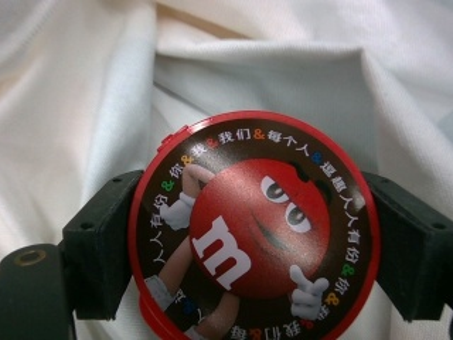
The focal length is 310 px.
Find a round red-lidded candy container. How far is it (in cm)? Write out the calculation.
Position in the image: (254, 241)
Edges: (130, 224), (377, 224)
Size in pixels = 377 - 130 = 247 px
Real size: about 5.5 cm
Distance = focal length * real size / size in pixels = 310 * 5.5 / 247 = 6.9 cm
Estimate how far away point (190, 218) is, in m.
0.068
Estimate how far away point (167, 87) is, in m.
0.157
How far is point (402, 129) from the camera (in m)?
0.099
